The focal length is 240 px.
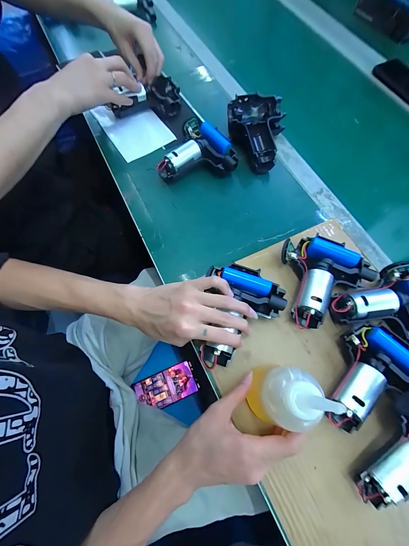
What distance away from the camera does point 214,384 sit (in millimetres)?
305

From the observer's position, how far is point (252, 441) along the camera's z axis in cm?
23.3

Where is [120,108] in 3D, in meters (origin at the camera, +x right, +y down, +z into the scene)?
(-0.164, -0.320, 0.481)

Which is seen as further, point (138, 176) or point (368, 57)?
point (368, 57)

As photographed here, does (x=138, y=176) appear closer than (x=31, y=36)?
Yes

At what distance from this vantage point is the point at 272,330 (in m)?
0.34

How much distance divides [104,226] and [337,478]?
63.2 centimetres

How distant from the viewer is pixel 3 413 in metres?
0.21

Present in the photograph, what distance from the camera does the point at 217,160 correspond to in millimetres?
431

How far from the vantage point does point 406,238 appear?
2.276ft

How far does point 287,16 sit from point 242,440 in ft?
3.63

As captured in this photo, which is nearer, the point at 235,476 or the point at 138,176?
the point at 235,476

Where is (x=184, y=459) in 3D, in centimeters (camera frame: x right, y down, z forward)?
(-2.0, 19.4, 24.3)

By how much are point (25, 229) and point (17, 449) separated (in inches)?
18.61

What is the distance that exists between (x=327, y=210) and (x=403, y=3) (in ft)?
2.23

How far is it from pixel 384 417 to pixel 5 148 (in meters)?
0.60

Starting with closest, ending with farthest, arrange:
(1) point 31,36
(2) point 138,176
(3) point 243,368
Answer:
(3) point 243,368, (2) point 138,176, (1) point 31,36

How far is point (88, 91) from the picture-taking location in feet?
1.28

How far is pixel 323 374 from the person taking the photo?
30.9 centimetres

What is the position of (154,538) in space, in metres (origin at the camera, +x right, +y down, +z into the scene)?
(-0.076, 0.411, 0.360)

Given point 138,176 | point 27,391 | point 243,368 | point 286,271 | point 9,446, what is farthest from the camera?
point 138,176

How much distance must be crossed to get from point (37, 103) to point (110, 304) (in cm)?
32.6

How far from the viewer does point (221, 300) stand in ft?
0.91
